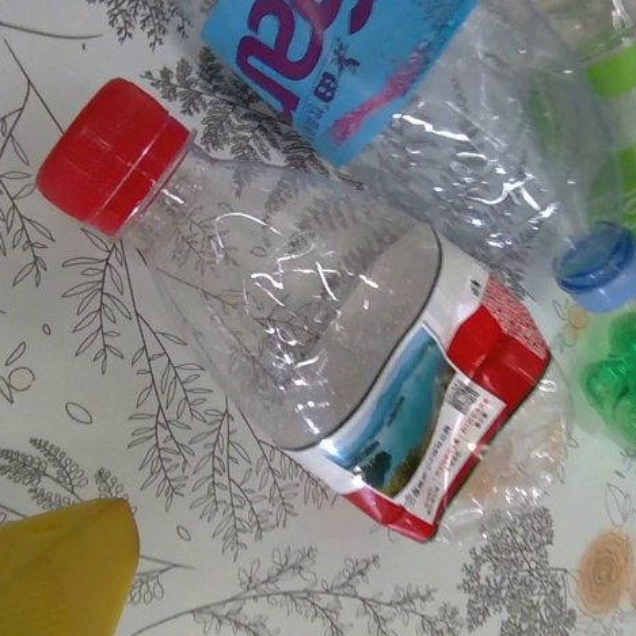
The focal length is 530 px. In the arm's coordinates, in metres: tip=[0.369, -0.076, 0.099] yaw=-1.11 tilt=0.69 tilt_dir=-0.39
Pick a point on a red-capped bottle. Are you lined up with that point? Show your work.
Red-capped bottle: at (331, 366)
Where the gripper would land if it went straight down: (243, 433)
Error right in the image ≈ 0.016 m
Error up in the image ≈ 0.022 m
Image right, in the arm's axes = (cos(yaw), sin(yaw)) = (cos(-1.11), sin(-1.11)) = (0.445, -0.896)
Image up, in the arm's axes = (-sin(yaw), cos(yaw)) = (0.896, 0.445)
Move = error right * image right + error up * image up = 0.016 * (0.445, -0.896) + 0.022 * (0.896, 0.445) = (0.027, -0.005) m
New position = tip + move = (0.369, -0.076) + (0.027, -0.005) = (0.396, -0.081) m
Length of the move = sqrt(0.027^2 + (-0.005)^2) = 0.027 m
Lined up (within 0.02 m)? 0.027 >= 0.02, so no
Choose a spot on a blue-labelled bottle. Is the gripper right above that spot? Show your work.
Blue-labelled bottle: at (346, 54)
Where the gripper would land if it went straight down: (243, 433)
Error right in the image ≈ 0.012 m
Error up in the image ≈ 0.099 m
Image right, in the arm's axes = (cos(yaw), sin(yaw)) = (cos(-1.11), sin(-1.11)) = (0.445, -0.896)
Image up, in the arm's axes = (-sin(yaw), cos(yaw)) = (0.896, 0.445)
Move = error right * image right + error up * image up = 0.012 * (0.445, -0.896) + 0.099 * (0.896, 0.445) = (0.094, 0.033) m
New position = tip + move = (0.369, -0.076) + (0.094, 0.033) = (0.463, -0.043) m
Length of the move = sqrt(0.094^2 + 0.033^2) = 0.100 m
Lined up (within 0.02 m)? 0.100 >= 0.02, so no
